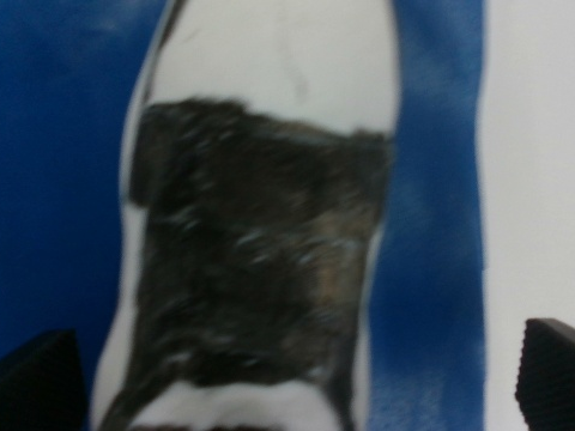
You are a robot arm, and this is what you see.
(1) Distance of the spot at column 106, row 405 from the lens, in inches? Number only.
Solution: 3.7
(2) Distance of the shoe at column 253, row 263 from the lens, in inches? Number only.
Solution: 3.6
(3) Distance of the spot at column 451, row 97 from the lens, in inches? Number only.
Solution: 5.2
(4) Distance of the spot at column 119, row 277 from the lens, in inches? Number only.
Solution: 5.1
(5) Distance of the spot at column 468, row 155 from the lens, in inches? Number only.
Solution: 5.3
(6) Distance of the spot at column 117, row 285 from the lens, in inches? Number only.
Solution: 5.1
